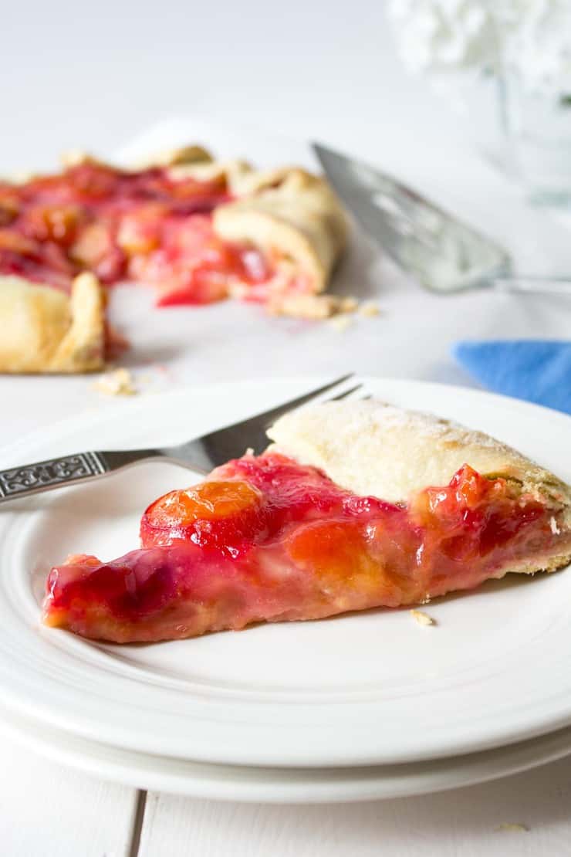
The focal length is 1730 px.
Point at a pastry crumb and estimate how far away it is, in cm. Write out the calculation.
Location: (312, 306)
Edges: (268, 306), (358, 306)
Size in pixels = 358 - 268 = 90 px
Physical size ~ 4.5 cm
Depth = focal length * physical size / size in pixels = 1730 * 4.5 / 90 = 86.5 cm
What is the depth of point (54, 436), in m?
0.643
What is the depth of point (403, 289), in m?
0.897
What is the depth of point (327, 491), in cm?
59.9
